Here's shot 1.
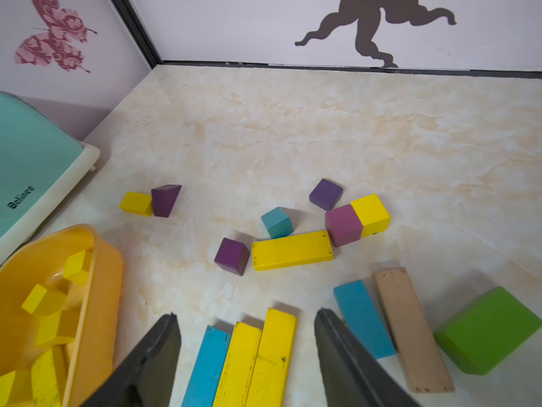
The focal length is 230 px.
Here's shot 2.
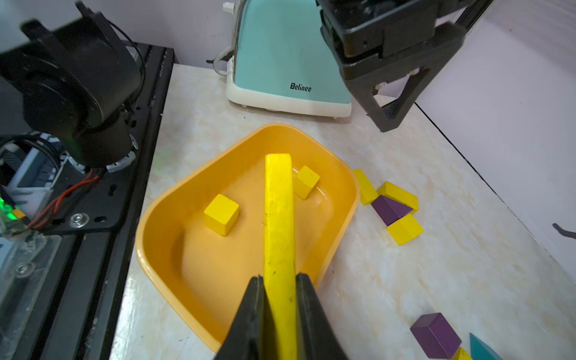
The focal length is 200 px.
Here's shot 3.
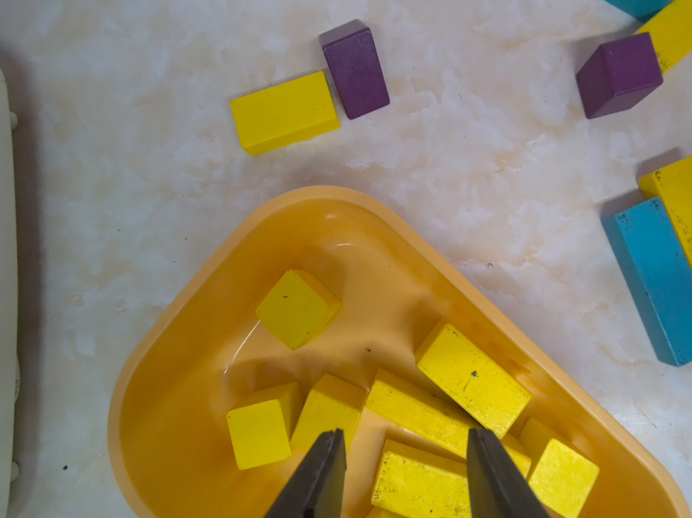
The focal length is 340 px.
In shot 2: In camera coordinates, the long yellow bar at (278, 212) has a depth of 9.9 centimetres.
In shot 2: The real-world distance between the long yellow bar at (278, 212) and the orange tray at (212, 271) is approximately 16.5 centimetres.
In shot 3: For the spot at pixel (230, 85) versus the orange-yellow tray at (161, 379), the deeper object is the spot at pixel (230, 85).
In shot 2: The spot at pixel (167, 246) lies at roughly 21.5 centimetres from the camera.
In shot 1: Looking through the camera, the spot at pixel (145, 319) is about 27.2 centimetres away.
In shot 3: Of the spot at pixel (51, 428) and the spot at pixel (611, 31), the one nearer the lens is the spot at pixel (611, 31).
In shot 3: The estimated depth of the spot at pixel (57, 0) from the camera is 26.0 centimetres.
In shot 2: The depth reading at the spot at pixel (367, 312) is 24.3 centimetres.
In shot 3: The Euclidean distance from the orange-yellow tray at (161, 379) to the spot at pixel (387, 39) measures 22.5 centimetres.
